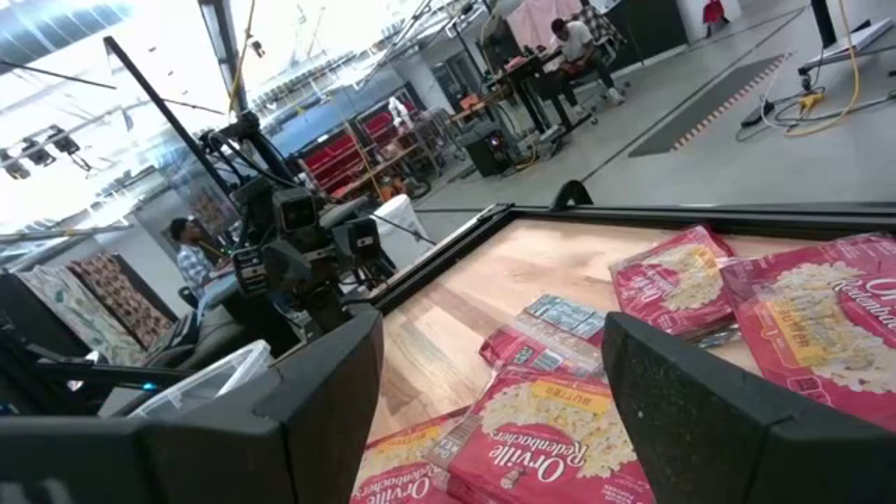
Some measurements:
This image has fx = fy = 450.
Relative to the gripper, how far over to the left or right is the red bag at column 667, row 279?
Maybe 177 millimeters to the right.
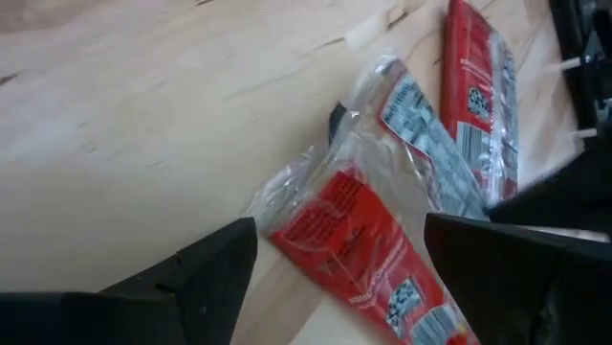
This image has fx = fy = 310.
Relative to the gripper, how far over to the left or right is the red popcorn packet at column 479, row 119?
Maybe 88 millimeters to the right.
